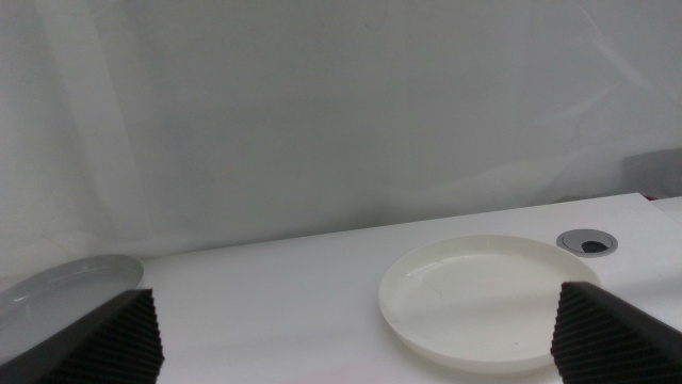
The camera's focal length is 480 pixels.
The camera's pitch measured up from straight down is 69°.
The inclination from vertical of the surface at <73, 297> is 88°.
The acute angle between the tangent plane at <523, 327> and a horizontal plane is 1°.
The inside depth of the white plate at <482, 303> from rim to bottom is 0.015 meters.
